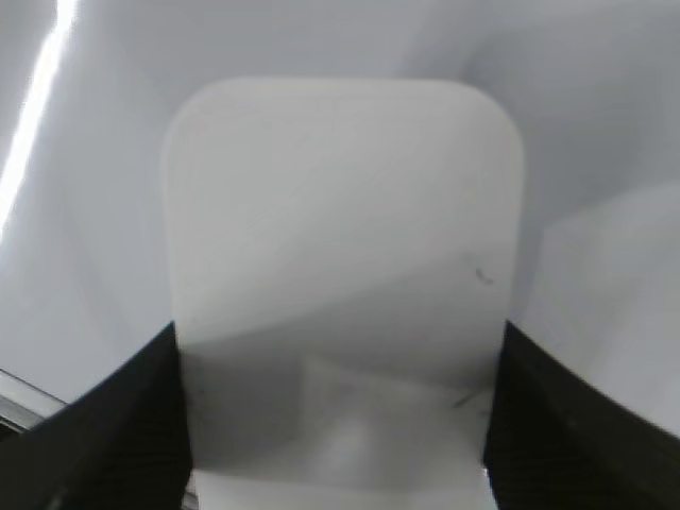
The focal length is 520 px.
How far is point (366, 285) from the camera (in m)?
0.092
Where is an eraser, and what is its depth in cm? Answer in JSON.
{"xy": [340, 244], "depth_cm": 9.0}
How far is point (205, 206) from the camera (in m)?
0.089
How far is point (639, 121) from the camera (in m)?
0.146
